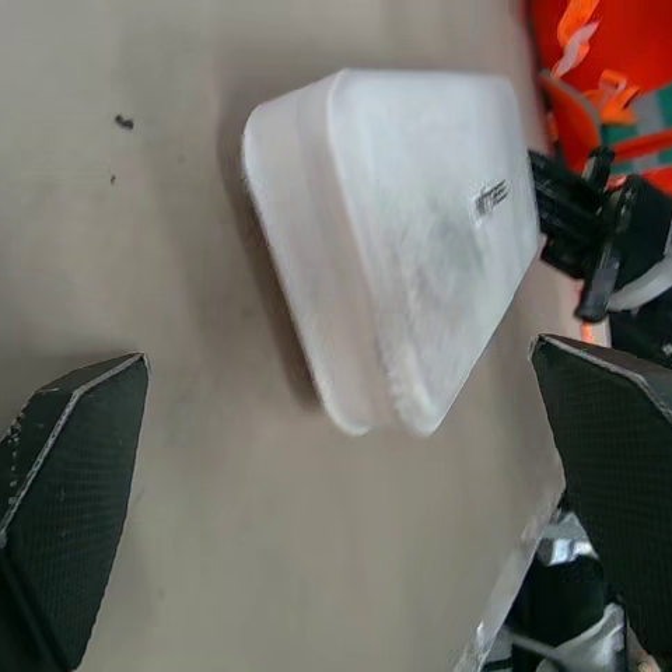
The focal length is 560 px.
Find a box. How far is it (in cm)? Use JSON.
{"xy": [402, 238], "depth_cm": 12.2}
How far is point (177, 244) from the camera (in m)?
0.12
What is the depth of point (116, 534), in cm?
8.2
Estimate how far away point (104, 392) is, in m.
0.08
